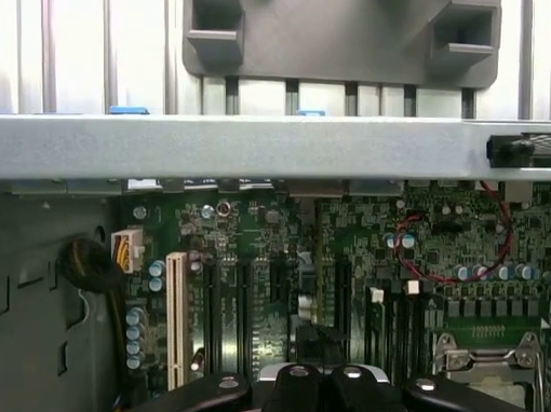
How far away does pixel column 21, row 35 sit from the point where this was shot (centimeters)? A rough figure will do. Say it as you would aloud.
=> twenty-nine centimetres
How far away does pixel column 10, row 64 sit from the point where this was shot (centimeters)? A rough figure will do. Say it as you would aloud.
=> twenty-nine centimetres
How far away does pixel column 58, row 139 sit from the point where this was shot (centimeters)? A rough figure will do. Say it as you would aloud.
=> eleven centimetres
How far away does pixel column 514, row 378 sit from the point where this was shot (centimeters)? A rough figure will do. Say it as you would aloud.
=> twenty-six centimetres
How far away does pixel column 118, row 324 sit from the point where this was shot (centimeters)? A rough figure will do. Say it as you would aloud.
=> twenty-six centimetres
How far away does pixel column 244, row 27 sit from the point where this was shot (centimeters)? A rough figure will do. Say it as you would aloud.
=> twenty-eight centimetres
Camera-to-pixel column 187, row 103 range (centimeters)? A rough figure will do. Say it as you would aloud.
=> twenty-eight centimetres
